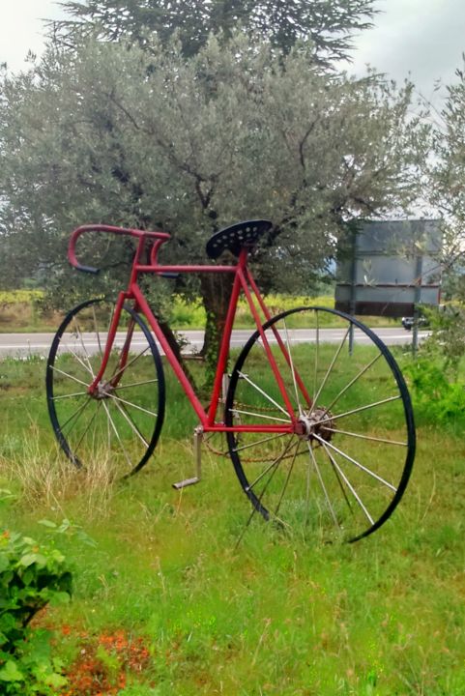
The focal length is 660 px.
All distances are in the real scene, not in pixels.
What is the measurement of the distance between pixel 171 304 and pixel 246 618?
4287 millimetres

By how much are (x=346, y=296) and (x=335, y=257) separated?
0.96 m

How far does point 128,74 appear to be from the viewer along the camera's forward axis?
20.9 ft

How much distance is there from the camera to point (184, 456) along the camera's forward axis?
5.55 metres

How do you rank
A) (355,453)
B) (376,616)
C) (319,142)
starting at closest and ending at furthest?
(376,616) → (355,453) → (319,142)

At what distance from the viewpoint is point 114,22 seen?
1227 cm

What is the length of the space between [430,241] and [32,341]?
43.5ft

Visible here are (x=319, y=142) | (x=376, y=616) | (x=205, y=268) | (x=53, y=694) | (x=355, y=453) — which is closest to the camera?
(x=53, y=694)

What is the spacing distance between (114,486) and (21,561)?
8.02 feet

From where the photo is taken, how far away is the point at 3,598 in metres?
2.30

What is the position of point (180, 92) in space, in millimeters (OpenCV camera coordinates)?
(-521, -2550, 6602)

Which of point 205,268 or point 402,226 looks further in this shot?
point 402,226

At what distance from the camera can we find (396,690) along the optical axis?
2.49 meters

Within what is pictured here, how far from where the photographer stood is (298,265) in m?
7.39

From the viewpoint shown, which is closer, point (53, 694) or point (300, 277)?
point (53, 694)

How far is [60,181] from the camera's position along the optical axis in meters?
6.88

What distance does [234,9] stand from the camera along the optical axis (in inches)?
472

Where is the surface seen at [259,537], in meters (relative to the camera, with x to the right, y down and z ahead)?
(0.15, 1.07, 3.73)

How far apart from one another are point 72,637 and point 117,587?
0.47 m

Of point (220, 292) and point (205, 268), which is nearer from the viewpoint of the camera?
point (205, 268)

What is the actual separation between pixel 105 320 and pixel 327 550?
9940mm

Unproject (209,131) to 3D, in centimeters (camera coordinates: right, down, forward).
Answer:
(-22, -209, 639)

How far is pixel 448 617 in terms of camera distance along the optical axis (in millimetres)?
2998
